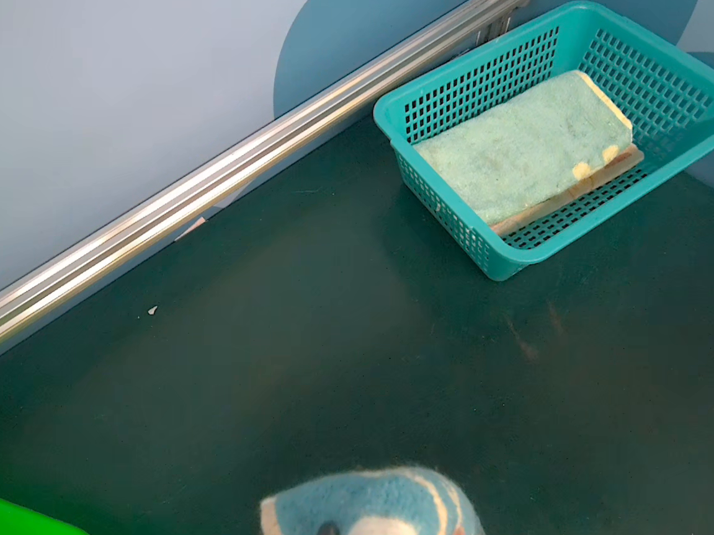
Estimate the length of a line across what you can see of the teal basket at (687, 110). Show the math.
Physical span ≈ 25.1 cm
Opposite edges: (508, 32), (623, 207)
Span in the image = √((623 - 508)² + (207 - 32)²) = 209 px
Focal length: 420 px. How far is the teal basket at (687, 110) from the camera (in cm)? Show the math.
Depth = focal length · physical span / span in the image = 420 · 25.1 / 209 = 50.4 cm
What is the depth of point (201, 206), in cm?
49.4
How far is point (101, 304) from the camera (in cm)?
49.8
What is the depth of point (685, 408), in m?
0.412
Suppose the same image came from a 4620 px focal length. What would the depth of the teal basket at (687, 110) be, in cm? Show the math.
Depth = focal length · physical span / span in the image = 4620 · 25.1 / 209 = 554.8 cm
